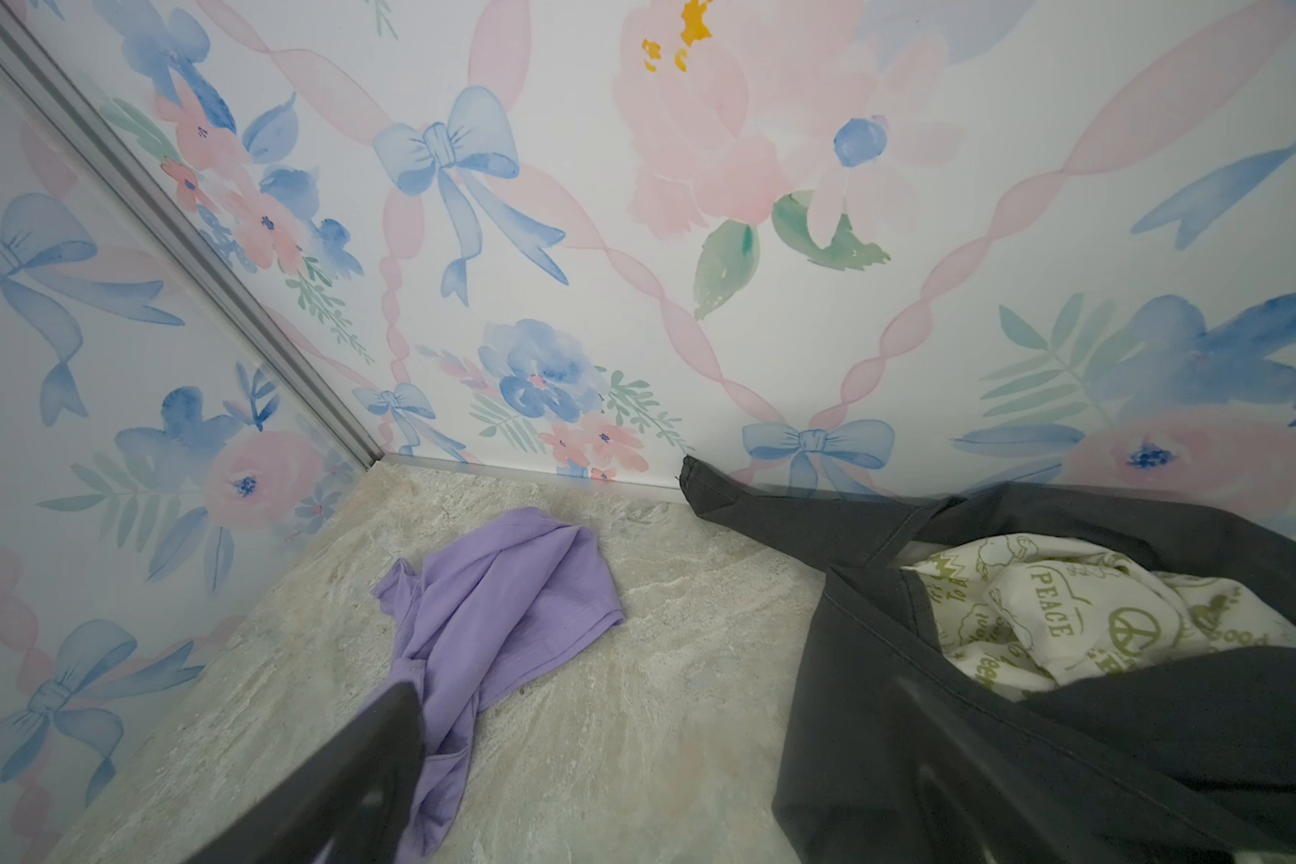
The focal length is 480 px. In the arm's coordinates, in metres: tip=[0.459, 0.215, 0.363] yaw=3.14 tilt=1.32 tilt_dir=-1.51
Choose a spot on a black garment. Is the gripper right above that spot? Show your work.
Black garment: at (1212, 754)
Going straight down, the gripper lands: below the picture
Error right in the picture ≈ 0.240 m
Error up in the picture ≈ 0.043 m
Picture right, in the arm's axes = (cos(yaw), sin(yaw)) = (cos(3.14), sin(3.14)) = (-1.000, 0.002)
Picture up, in the arm's axes = (-sin(yaw), cos(yaw)) = (-0.002, -1.000)
Move = error right × picture right + error up × picture up = 0.240 × (-1.000, 0.002) + 0.043 × (-0.002, -1.000) = (-0.240, -0.043) m
Target = tip + move = (0.459, 0.215) + (-0.240, -0.043) = (0.219, 0.172) m
Length of the move = √((-0.240)² + (-0.043)²) = 0.244 m
Lined up (within 0.02 m)? 0.244 ≥ 0.02, so no
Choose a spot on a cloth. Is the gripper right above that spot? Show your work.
Cloth: at (511, 601)
Going straight down, the gripper lands: below the picture
Error right in the picture ≈ -0.207 m
Error up in the picture ≈ 0.215 m
Picture right, in the arm's axes = (cos(yaw), sin(yaw)) = (cos(3.14), sin(3.14)) = (-1.000, 0.002)
Picture up, in the arm's axes = (-sin(yaw), cos(yaw)) = (-0.002, -1.000)
Move = error right × picture right + error up × picture up = -0.207 × (-1.000, 0.002) + 0.215 × (-0.002, -1.000) = (0.207, -0.215) m
Target = tip + move = (0.459, 0.215) + (0.207, -0.215) = (0.666, 0.000) m
Length of the move = √(0.207² + (-0.215)²) = 0.298 m
Lined up (within 0.02 m)? 0.298 ≥ 0.02, so no
